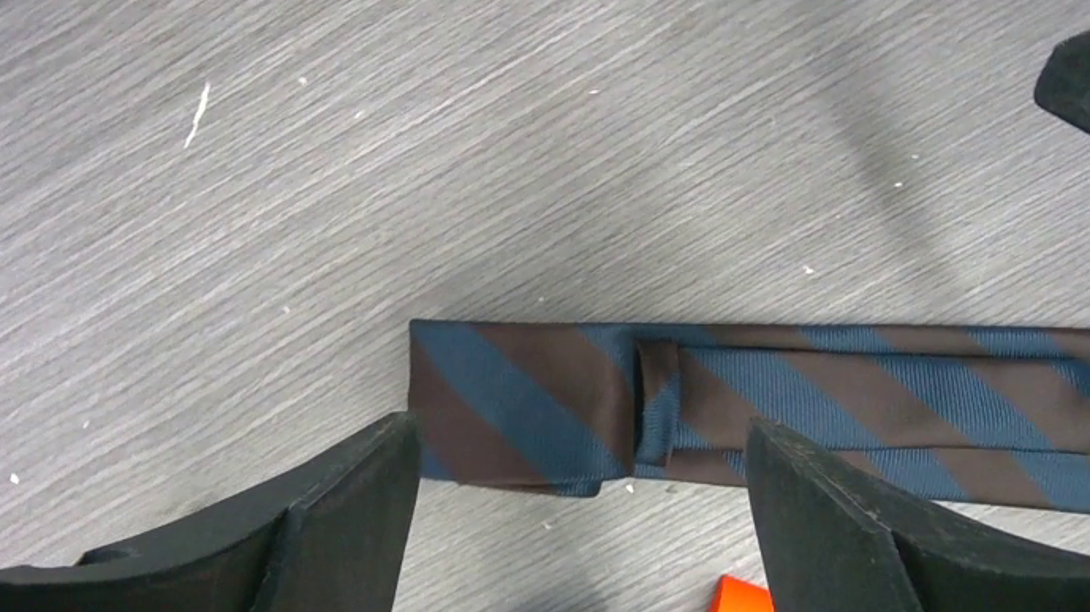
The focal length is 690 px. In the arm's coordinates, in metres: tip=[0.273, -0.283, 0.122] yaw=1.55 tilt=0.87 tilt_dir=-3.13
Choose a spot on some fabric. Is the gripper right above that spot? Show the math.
Fabric: at (1078, 421)
Where the gripper would land: (586, 407)
Gap right in the picture ≈ 0.174 m
Gap up in the picture ≈ -0.007 m
Picture right, in the arm's axes = (cos(yaw), sin(yaw)) = (cos(1.55), sin(1.55)) = (0.021, 1.000)
Picture up, in the arm's axes = (-sin(yaw), cos(yaw)) = (-1.000, 0.021)
Move = gap right · picture right + gap up · picture up = 0.174 · (0.021, 1.000) + (-0.007) · (-1.000, 0.021) = (0.011, 0.174) m
New position = tip + move = (0.273, -0.283) + (0.011, 0.174) = (0.284, -0.109) m
Length of the move = √(0.011² + 0.174²) = 0.174 m
Lined up (within 0.02 m)? 0.174 ≥ 0.02, so no
